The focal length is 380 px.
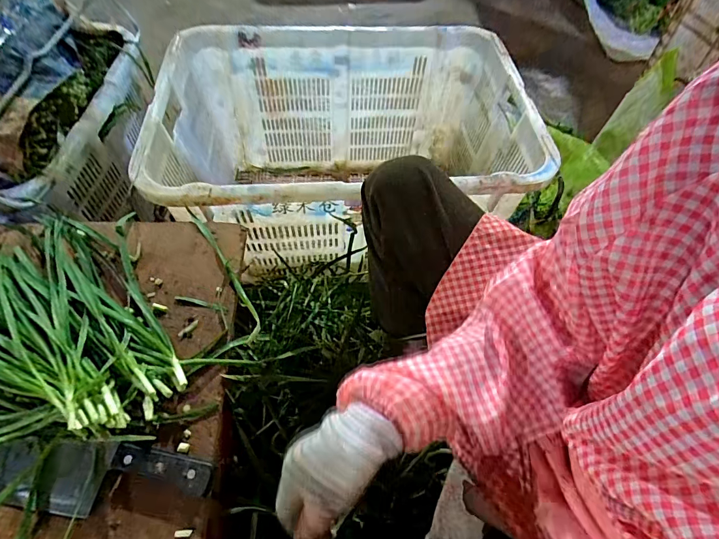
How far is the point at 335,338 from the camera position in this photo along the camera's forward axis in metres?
0.667

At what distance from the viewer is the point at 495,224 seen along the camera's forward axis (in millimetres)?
459

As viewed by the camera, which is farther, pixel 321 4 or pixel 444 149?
pixel 321 4

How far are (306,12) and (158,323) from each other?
1677 mm

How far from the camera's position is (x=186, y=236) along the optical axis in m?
0.532

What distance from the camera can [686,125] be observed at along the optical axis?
0.642 feet

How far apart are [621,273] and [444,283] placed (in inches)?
9.46

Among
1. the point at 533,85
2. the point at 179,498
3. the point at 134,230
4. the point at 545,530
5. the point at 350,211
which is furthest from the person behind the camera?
the point at 533,85

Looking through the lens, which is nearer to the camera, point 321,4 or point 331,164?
point 331,164

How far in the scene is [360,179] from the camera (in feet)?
3.573

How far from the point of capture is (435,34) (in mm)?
850

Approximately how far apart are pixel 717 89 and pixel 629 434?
0.179 meters

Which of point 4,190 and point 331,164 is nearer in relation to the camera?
point 4,190

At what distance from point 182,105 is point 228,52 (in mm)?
159

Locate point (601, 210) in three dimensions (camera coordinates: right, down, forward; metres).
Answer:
(0.142, -0.035, 0.225)

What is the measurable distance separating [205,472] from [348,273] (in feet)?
1.561

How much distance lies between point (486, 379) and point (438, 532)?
0.239 m

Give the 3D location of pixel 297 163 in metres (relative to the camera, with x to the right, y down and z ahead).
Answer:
(-0.170, -0.289, 1.047)

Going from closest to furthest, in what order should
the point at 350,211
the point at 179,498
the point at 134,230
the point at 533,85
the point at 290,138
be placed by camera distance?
the point at 179,498 < the point at 134,230 < the point at 350,211 < the point at 290,138 < the point at 533,85

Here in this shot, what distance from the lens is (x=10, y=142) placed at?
55.1 centimetres

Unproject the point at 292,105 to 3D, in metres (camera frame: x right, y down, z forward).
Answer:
(-0.161, -0.396, 0.927)

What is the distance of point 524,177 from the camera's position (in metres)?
0.605

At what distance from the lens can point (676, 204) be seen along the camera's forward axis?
211mm
